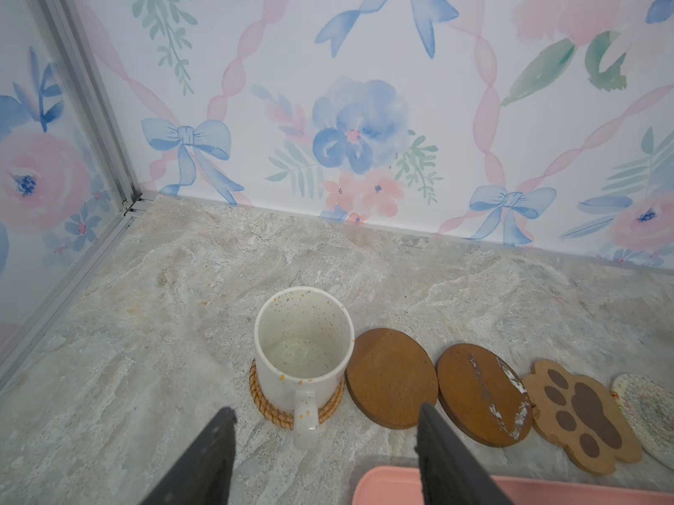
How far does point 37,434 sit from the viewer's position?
0.243m

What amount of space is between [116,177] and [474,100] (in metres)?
0.584

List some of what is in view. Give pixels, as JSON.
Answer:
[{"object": "speckled cream cup", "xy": [303, 346]}, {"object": "tan rattan coaster", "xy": [269, 407]}]

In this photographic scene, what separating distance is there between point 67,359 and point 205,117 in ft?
1.142

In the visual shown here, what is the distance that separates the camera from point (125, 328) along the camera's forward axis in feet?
1.052

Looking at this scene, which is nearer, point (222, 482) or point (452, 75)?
point (222, 482)

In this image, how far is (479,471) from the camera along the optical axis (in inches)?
2.66

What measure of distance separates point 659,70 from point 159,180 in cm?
75.9

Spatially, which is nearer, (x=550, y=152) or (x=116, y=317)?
(x=116, y=317)

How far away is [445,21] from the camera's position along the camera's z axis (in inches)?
14.25

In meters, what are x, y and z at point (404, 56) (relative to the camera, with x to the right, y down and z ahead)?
(0.089, -0.244, 0.385)

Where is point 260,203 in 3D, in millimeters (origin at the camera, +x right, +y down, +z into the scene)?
(-145, -86, 528)

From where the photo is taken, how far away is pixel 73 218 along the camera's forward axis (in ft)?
1.337

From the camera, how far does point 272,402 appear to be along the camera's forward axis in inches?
10.36

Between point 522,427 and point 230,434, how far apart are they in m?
0.354

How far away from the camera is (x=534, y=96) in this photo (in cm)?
41.5

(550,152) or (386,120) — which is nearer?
(386,120)

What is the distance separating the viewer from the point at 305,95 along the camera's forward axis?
41.4 centimetres
